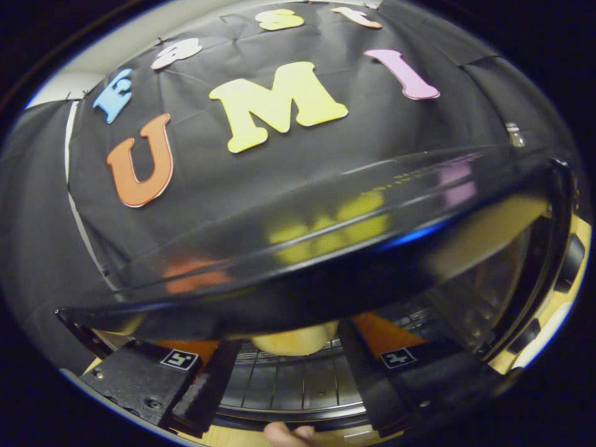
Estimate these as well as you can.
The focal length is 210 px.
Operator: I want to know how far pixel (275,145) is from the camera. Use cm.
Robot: 48.2 cm
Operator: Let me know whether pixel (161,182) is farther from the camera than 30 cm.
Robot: yes
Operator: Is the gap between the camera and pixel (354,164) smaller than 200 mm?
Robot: no
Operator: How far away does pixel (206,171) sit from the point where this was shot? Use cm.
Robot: 49.0 cm
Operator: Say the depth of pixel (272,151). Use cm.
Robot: 48.4 cm
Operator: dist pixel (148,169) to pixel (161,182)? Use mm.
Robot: 82 mm
